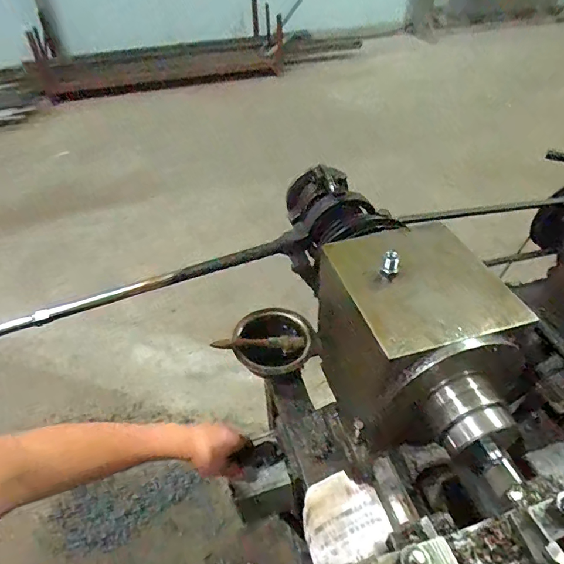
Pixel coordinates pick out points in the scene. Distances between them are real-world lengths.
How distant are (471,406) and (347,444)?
0.541ft

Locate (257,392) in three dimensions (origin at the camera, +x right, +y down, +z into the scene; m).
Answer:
(-0.091, 0.405, 1.602)

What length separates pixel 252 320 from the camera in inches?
29.38

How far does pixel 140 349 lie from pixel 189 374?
0.772 feet

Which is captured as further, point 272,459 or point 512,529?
point 272,459

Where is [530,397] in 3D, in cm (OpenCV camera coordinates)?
(33.2, 15.4, 58.3)

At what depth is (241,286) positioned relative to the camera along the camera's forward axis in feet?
5.496

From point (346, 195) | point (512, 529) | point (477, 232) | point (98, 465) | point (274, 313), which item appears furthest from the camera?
point (477, 232)

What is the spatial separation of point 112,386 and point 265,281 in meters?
0.670

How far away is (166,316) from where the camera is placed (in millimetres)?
1735

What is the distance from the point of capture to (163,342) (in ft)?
5.800

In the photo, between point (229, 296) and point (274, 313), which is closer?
point (274, 313)

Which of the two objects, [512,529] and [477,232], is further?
[477,232]

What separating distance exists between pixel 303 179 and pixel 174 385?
1.125 m

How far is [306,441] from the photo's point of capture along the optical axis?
2.164ft

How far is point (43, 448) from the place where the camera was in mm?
422

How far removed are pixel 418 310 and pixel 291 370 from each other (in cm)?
26.0

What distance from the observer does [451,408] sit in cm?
39.8

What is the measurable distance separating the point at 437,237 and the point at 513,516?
0.269 m

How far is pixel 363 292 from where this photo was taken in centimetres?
50.1

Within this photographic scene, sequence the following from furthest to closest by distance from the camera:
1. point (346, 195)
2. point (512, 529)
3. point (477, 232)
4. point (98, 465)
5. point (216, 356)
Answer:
point (216, 356) > point (477, 232) > point (346, 195) > point (98, 465) > point (512, 529)

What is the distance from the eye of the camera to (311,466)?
2.073 feet

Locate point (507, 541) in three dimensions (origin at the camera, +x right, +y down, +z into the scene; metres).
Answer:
(0.183, 0.211, 0.355)
